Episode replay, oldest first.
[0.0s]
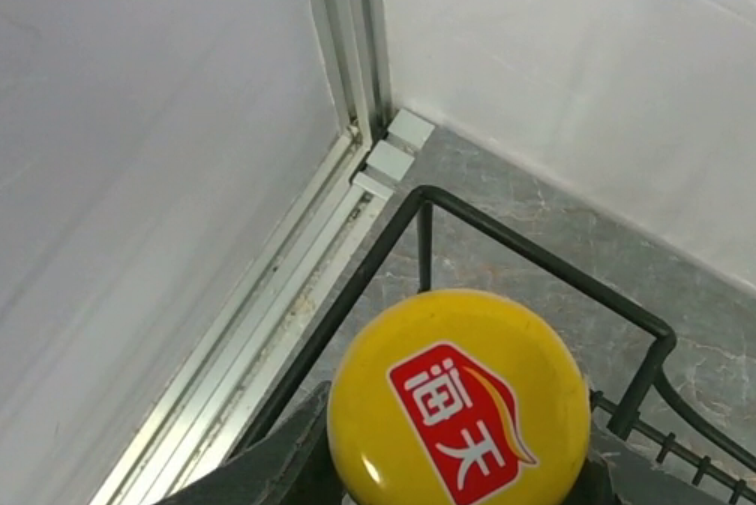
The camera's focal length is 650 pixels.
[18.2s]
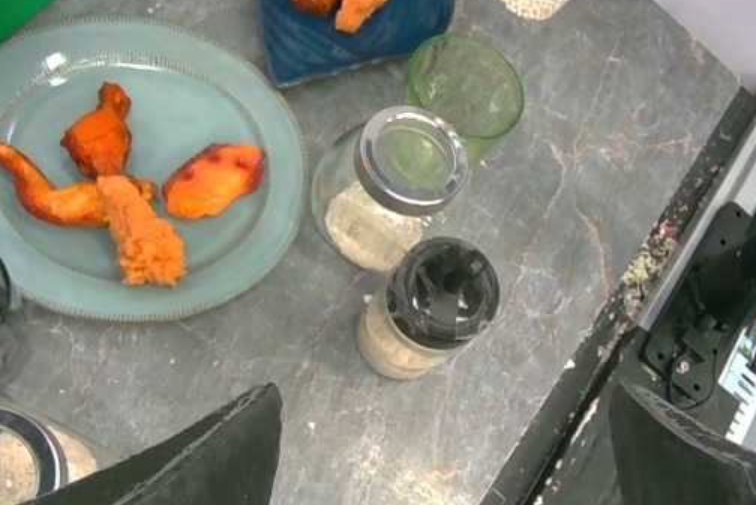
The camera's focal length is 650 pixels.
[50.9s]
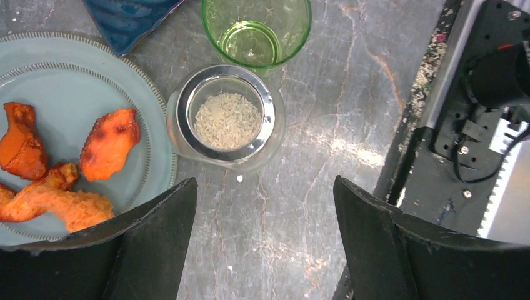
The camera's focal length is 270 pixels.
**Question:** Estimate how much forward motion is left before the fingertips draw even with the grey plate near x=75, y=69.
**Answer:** Around 14.3 centimeters

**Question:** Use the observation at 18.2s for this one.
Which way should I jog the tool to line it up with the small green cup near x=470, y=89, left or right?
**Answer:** Right

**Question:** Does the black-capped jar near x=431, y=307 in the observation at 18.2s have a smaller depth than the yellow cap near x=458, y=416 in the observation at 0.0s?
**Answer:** No

